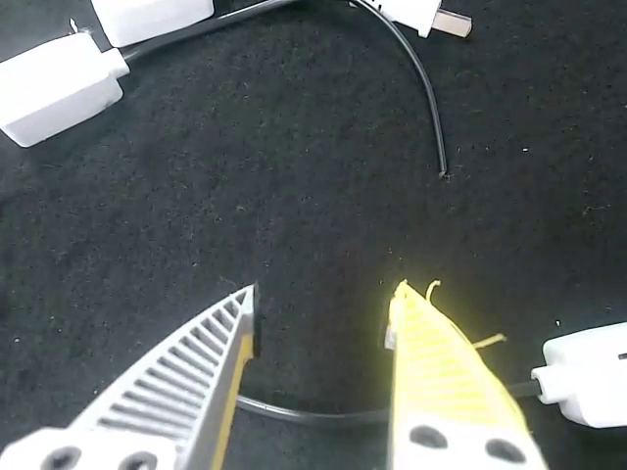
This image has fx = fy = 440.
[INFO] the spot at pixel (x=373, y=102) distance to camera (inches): 8
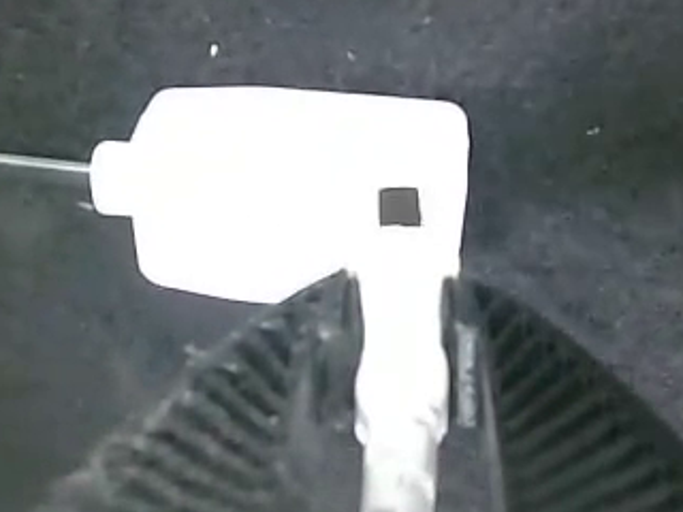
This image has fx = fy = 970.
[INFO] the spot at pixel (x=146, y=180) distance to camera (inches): 6
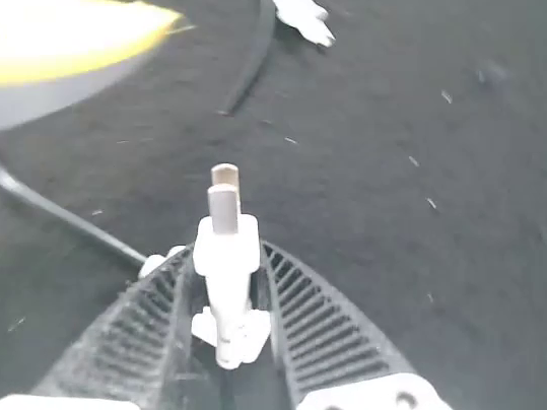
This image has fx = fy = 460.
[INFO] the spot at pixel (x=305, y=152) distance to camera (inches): 9
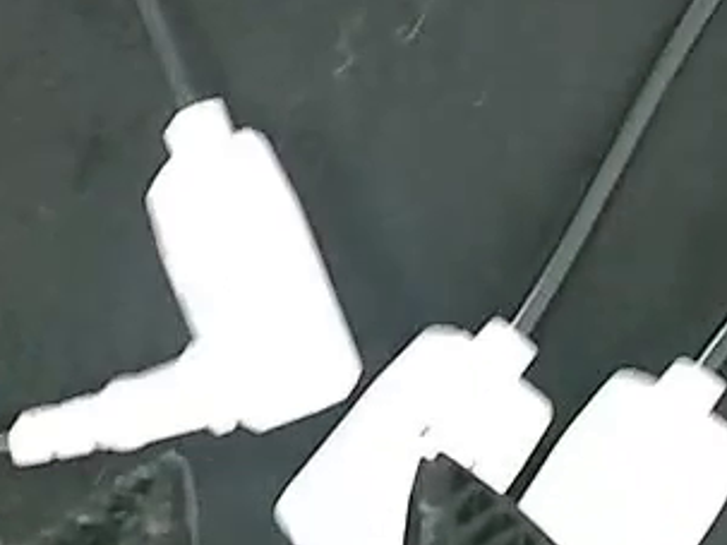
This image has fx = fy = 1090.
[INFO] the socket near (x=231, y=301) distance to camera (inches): 8
